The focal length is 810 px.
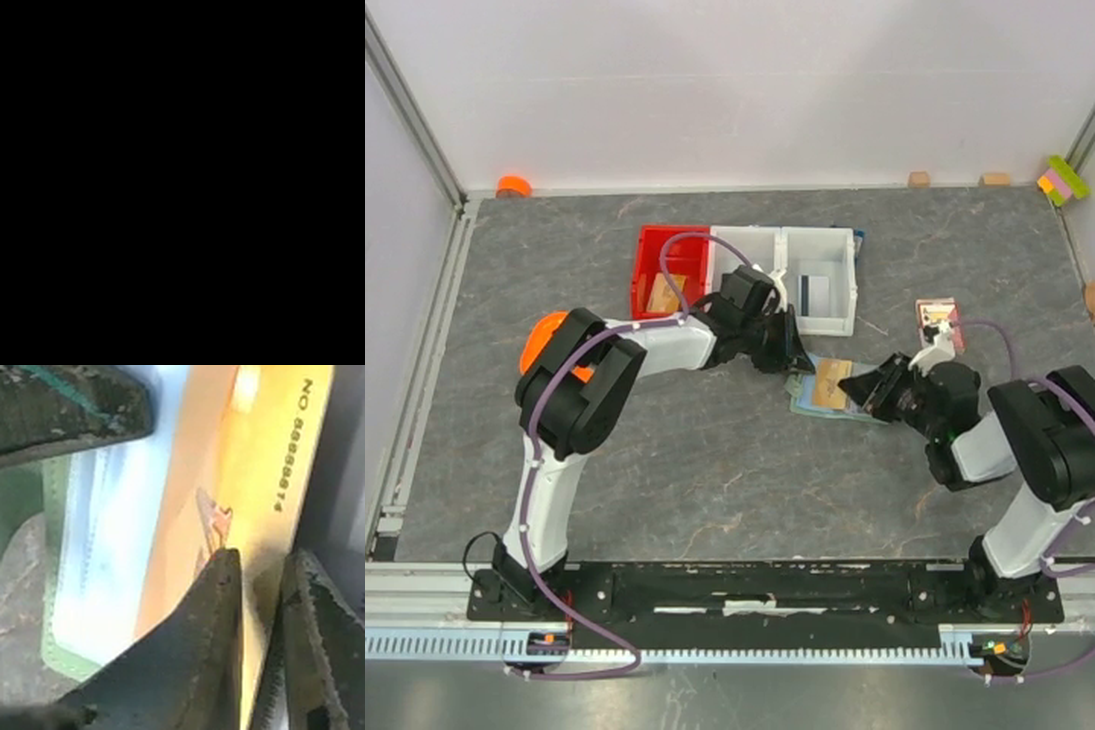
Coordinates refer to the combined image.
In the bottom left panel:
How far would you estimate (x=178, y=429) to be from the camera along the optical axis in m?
0.183

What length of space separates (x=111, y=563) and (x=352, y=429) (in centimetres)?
8.3

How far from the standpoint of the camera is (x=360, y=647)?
0.097 meters

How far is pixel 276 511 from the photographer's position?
0.482 feet

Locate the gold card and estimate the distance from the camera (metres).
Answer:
(250, 444), 0.154 metres

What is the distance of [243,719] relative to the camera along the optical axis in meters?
0.153

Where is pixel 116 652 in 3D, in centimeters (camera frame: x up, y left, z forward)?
(-2.6, 1.6, 20.5)

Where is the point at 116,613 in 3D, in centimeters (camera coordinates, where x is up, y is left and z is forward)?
(-1.6, 1.6, 20.5)

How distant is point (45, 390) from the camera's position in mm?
191

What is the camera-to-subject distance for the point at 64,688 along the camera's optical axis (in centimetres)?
24.1

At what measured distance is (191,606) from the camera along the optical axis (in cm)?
11.4

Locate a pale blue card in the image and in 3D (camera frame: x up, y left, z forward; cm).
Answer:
(108, 492), at (1.4, 1.8, 20.6)

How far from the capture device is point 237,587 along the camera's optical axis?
0.131 meters

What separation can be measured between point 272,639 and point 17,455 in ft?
0.273

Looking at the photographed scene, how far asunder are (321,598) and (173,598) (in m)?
0.070
